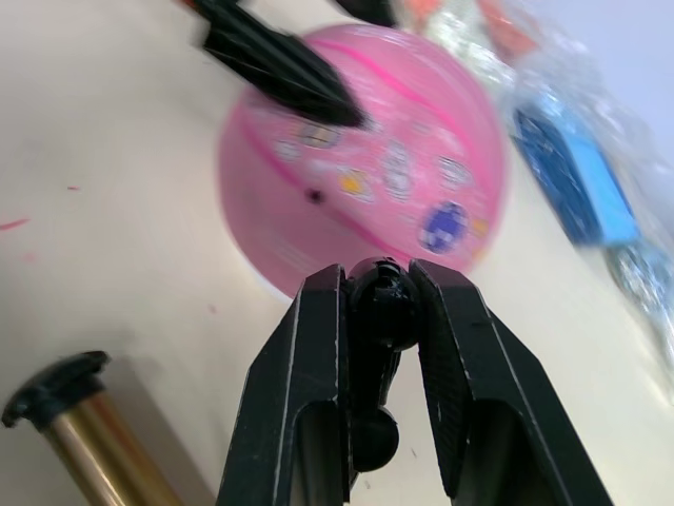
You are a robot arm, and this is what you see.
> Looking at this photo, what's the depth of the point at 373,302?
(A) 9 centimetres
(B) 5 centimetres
A
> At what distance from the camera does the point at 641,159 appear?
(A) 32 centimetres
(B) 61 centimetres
B
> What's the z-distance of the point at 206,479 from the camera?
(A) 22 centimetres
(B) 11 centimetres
A
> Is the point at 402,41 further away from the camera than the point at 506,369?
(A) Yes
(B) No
A
